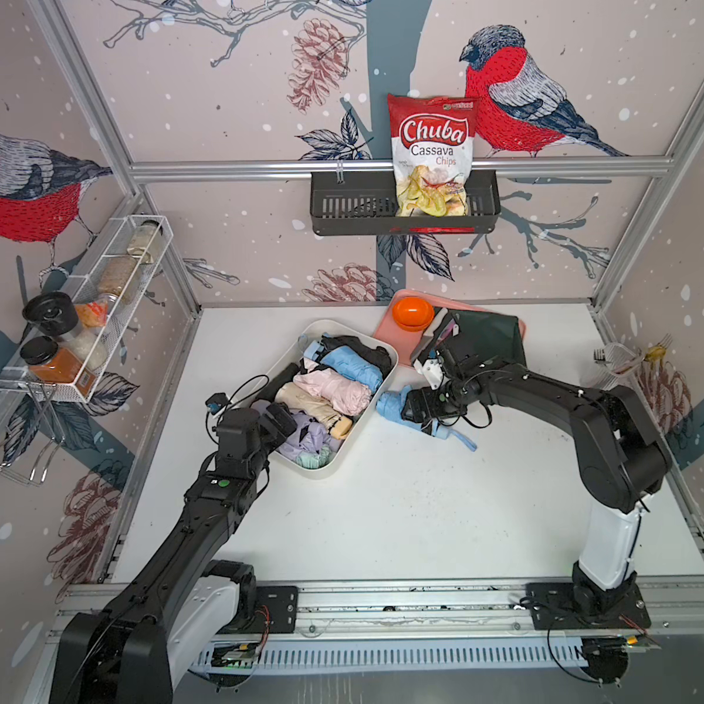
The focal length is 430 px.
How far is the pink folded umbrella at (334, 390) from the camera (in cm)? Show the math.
Physical span ≈ 17.0 cm
Opposite edges: (299, 373), (368, 406)
Apparent span = √((368 − 299)² + (406 − 373)²) = 76 px
Distance from the camera = focal length × physical span / apparent span = 430 × 17.0 / 76 = 96.2 cm
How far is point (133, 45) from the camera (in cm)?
78.0
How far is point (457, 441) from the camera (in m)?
0.941
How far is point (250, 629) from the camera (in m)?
0.725
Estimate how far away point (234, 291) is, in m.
1.247
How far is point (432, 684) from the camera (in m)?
0.691
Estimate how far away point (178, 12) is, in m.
0.748
